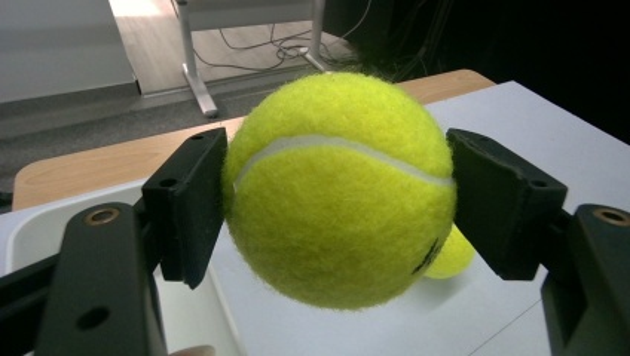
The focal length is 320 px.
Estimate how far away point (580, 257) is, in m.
0.07
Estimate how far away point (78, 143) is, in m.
1.37
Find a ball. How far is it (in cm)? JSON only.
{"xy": [338, 190], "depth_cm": 7.9}
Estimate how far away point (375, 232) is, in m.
0.08
